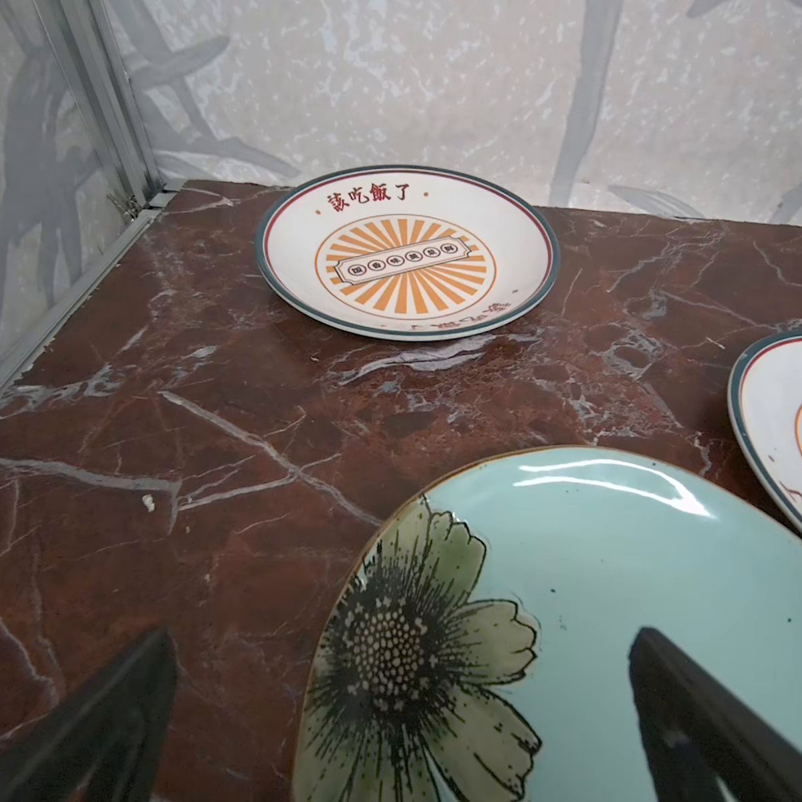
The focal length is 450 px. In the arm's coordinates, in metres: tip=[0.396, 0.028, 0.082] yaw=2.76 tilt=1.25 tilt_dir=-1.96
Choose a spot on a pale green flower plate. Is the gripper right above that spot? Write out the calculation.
Pale green flower plate: at (470, 697)
Spot straight below the gripper: (401, 720)
Error right in the image ≈ 0.022 m
Error up in the image ≈ 0.007 m
Image right, in the arm's axes = (cos(yaw), sin(yaw)) = (cos(2.76), sin(2.76)) = (-0.928, 0.372)
Image up, in the arm's axes = (-sin(yaw), cos(yaw)) = (-0.372, -0.928)
Move = error right × image right + error up × image up = 0.022 × (-0.928, 0.372) + 0.007 × (-0.372, -0.928) = (-0.023, 0.002) m
Goal = tip + move = (0.396, 0.028) + (-0.023, 0.002) = (0.373, 0.030) m
Length of the move = √((-0.023)² + 0.002²) = 0.023 m
Lined up (within 0.02 m)? 0.023 ≥ 0.02, so no
